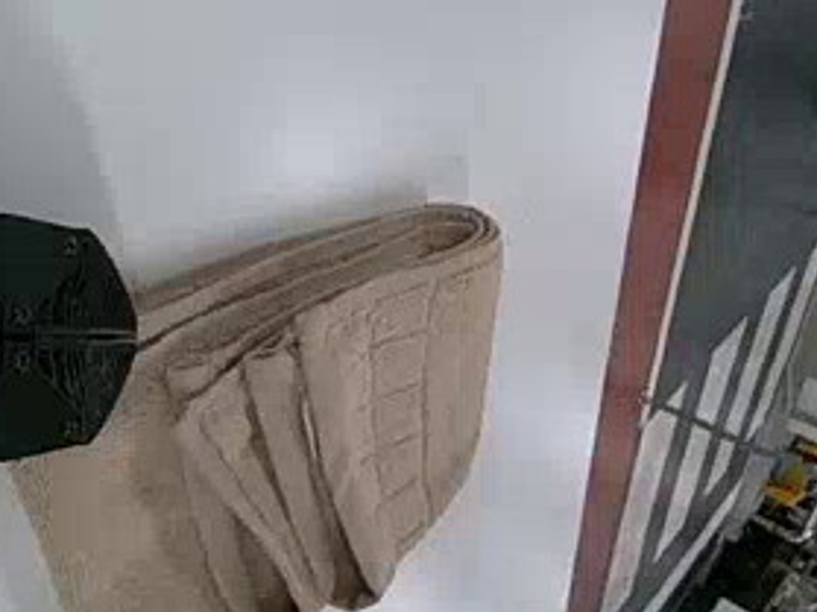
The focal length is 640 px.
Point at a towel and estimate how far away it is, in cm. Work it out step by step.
Location: (270, 472)
Endpoints: (37, 529), (484, 380)
Apparent span = √((484 - 37)² + (529 - 380)²) = 471 px
True span ≈ 21.9 cm
Depth = focal length · true span / apparent span = 640 · 21.9 / 471 = 29.8 cm
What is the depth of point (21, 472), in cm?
21.3
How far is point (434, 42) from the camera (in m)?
0.291
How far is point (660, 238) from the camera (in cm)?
278.7
